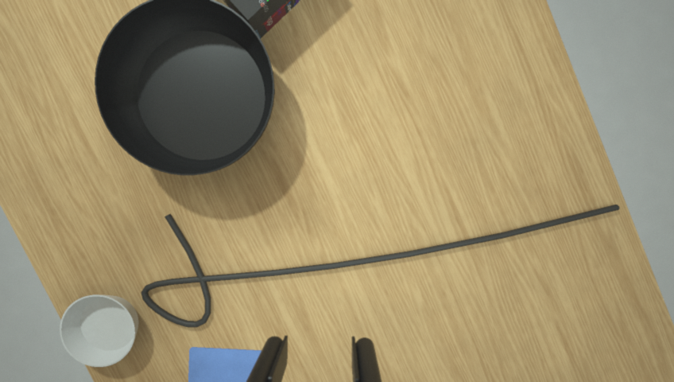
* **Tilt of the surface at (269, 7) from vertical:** 0 deg
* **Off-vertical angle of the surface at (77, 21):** 90 deg
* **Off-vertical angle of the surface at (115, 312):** 90 deg
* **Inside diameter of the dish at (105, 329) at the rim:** 0.07 metres
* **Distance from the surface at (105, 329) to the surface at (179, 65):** 0.26 metres
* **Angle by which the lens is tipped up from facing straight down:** 3 deg
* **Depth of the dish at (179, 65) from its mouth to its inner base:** 0.03 metres
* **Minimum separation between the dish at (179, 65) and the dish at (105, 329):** 0.13 metres
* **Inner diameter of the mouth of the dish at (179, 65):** 0.14 metres
